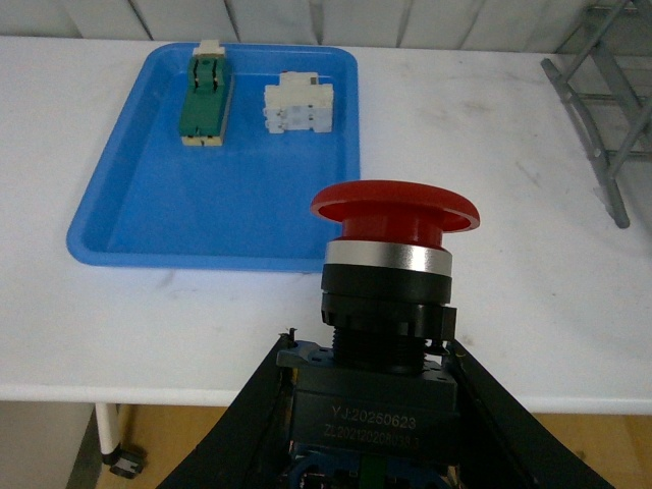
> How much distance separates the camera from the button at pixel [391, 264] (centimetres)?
That's 7.8 cm.
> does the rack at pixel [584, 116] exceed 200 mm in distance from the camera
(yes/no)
Yes.
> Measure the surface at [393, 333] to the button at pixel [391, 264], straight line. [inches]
I get 0.5 in.
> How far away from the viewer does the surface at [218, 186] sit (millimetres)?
Close to 445 mm.
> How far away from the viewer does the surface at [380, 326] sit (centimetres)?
7.7 cm.
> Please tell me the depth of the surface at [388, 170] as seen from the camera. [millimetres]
Close to 467 mm.
